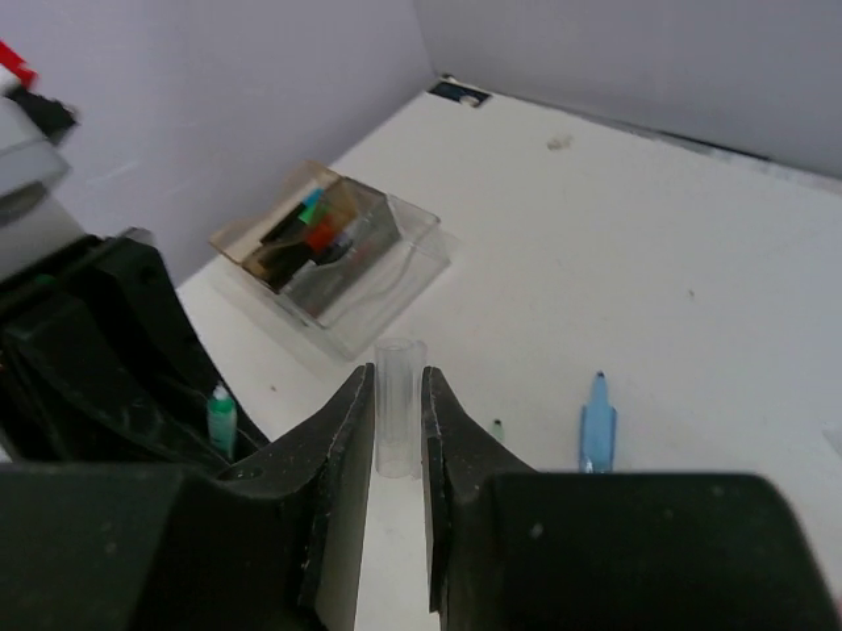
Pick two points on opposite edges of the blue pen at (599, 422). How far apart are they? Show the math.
True size ~ 2.6 cm
Edge pixels: (580, 422), (616, 423)
Size in the image = sqrt((616 - 580)**2 + (423 - 422)**2) = 36 px
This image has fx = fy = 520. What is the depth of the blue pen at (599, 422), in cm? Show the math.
Distance from the camera = focal length * true size / size in the image = 520 * 2.6 / 36 = 37.6 cm
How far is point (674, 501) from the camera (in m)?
0.033
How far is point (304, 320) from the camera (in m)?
0.524
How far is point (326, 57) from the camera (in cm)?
70.4
